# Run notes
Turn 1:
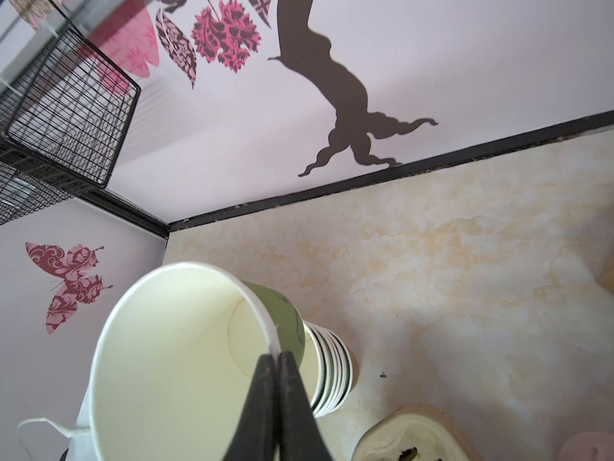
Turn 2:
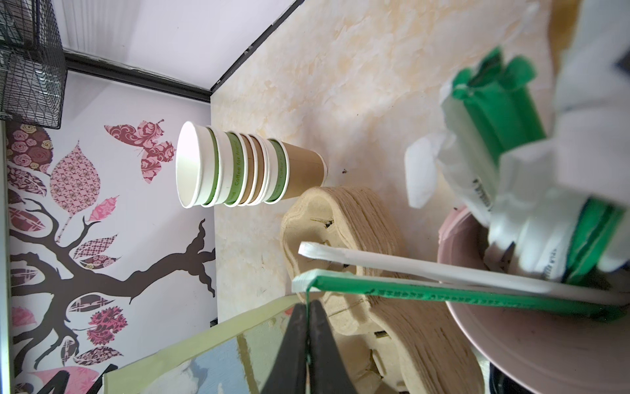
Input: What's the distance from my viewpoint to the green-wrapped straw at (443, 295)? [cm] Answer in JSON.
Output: {"answer_cm": 11.9}
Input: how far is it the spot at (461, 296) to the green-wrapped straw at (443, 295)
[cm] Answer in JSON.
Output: {"answer_cm": 1.2}
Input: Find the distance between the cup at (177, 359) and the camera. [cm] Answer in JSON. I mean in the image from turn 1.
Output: {"answer_cm": 13.5}
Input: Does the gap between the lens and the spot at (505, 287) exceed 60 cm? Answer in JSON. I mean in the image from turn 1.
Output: {"answer": false}
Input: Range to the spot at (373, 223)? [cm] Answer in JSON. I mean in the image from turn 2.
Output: {"answer_cm": 20.1}
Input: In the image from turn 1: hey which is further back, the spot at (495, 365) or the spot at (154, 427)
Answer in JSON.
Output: {"answer": "spot at (495, 365)"}
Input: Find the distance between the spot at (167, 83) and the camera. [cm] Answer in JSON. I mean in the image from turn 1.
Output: {"answer_cm": 35.7}
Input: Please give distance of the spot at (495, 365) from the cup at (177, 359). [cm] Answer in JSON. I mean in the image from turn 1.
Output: {"answer_cm": 37.1}
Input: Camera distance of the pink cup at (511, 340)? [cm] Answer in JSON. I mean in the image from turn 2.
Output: {"answer_cm": 12.7}
